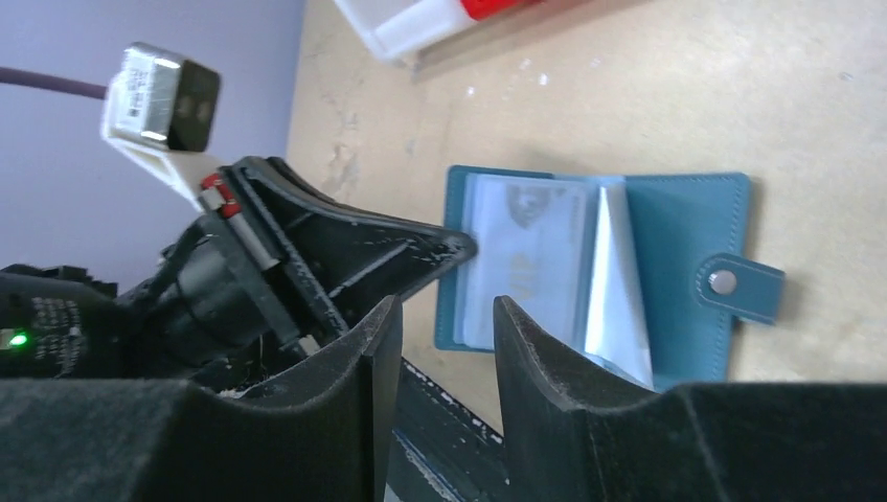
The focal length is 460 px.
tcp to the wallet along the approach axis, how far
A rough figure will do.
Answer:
0.07 m
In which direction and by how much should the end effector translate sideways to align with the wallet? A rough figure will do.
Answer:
Right: 0.08 m
